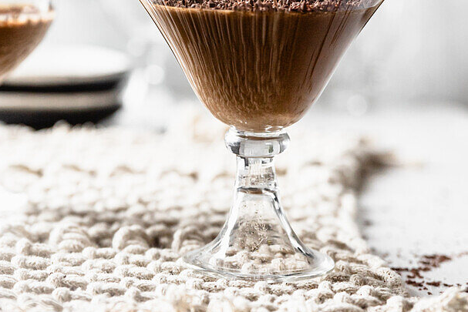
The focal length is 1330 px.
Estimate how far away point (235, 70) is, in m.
0.495
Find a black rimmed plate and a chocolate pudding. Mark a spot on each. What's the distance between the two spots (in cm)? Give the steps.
Black rimmed plate: pixel (60, 88), depth ≈ 78.5 cm
Chocolate pudding: pixel (260, 45), depth ≈ 48.6 cm
Offset in the image plane ≈ 10.4 cm
Depth offset = 78.5 − 48.6 = 29.9 cm
Straight-line distance = √(offset in the image plane² + depth offset²) = √(10.4² + 29.9²) = 31.7 cm
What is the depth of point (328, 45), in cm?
49.7
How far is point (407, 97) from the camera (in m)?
1.031
